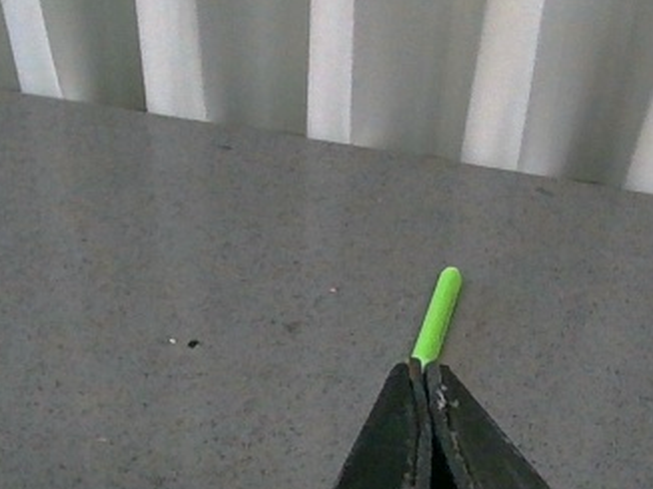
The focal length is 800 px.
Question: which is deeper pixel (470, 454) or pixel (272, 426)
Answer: Of pixel (470, 454) and pixel (272, 426), the one farther from the camera is pixel (272, 426).

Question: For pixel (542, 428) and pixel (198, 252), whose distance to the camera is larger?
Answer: When pixel (542, 428) and pixel (198, 252) are compared by camera distance, the farther is pixel (198, 252).

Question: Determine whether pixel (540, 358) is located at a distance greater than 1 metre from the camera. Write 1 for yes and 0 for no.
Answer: 0

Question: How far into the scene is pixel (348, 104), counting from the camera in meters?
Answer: The camera sees pixel (348, 104) at a depth of 0.679 metres.

